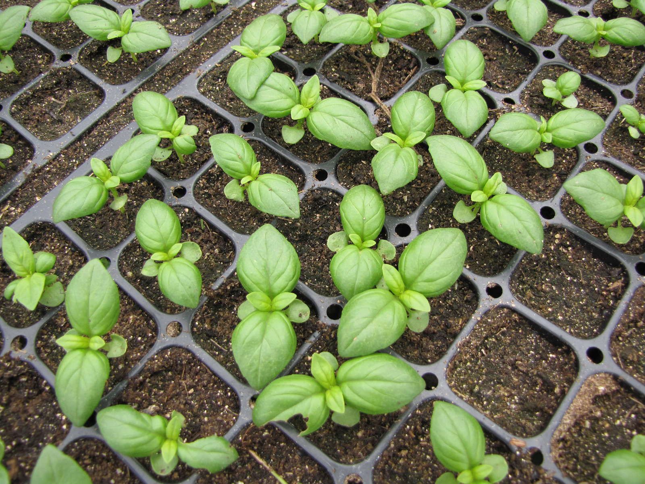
Query: The green leaf @ (379, 383): how wide? Roughly is fine. Say it as you would aloud.
Result: two centimetres
Query: what length is the green leaf @ (379, 383)
Roughly is fine. Say it as you would aloud.
Result: three centimetres
Query: real length of the young plant shoot @ (339, 391)? Roughly is fine. Say it as you would aloud.
Result: six centimetres
Query: How far into the scene is the green leaf @ (379, 383), counting from the camera? Roughly is fine. Say it as you would aloud.
Result: nineteen centimetres
Query: teleop here, will the soil-filled cell @ (512, 371) fit between the pads at 6.4 centimetres open? (yes/no)
Result: yes
Query: The green leaf @ (379, 383) is how far from the soil-filled cell @ (512, 371)? Roughly is fine. Say it as you would aloud.
Result: six centimetres
